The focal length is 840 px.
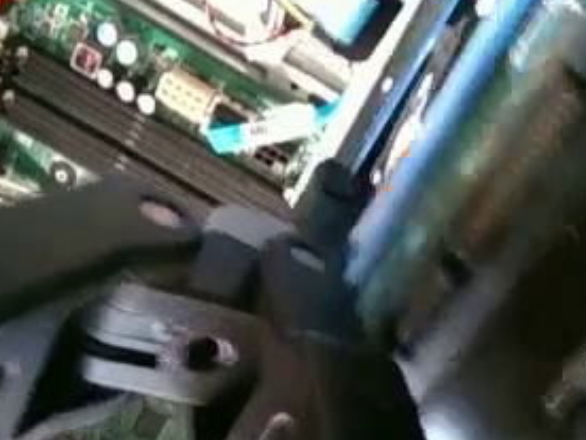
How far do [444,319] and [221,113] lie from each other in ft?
0.755

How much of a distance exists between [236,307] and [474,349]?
3.6 cm

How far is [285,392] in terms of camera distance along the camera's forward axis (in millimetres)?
94

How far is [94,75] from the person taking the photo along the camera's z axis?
0.348 m

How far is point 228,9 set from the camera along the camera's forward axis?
339 mm

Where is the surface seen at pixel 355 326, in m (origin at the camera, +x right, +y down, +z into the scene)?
(0.008, 0.013, 0.105)

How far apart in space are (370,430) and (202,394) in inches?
1.15

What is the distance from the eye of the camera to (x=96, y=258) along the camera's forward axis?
97 millimetres

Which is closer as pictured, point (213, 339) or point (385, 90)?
point (213, 339)

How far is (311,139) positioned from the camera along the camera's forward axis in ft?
1.115

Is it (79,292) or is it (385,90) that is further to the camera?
(385,90)

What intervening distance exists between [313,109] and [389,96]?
100mm

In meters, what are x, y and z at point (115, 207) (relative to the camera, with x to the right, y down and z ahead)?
(-0.022, -0.001, 0.109)

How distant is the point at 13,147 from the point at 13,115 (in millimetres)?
19

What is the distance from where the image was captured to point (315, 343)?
0.096m

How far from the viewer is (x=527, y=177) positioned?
113 mm

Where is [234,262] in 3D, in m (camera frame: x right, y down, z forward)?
(-0.007, 0.006, 0.112)

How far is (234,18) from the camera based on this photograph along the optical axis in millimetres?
339

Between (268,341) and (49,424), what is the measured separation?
27mm

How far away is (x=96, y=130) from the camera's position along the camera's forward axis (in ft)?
1.191
